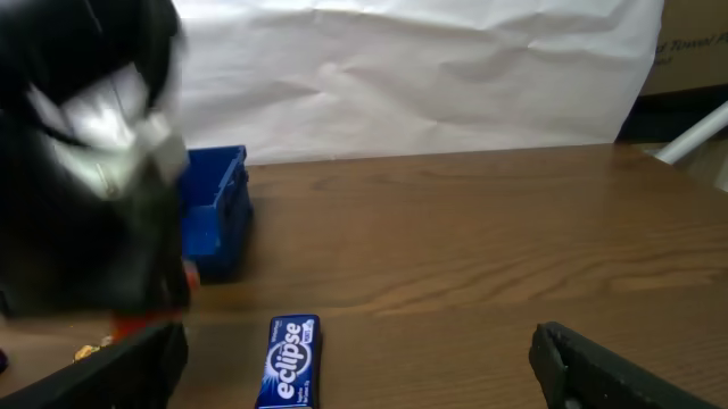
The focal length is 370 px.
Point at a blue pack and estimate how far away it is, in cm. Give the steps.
Pixel: (289, 387)
Opposite edges: (265, 360), (318, 363)
Span in the image = √((318 - 265)² + (363 - 360)²) = 53 px
Real span ≈ 3.8 cm
Depth = focal length · real span / span in the image = 370 · 3.8 / 53 = 26.5 cm
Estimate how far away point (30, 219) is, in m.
0.151
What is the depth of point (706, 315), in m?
0.315
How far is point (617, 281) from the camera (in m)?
0.353
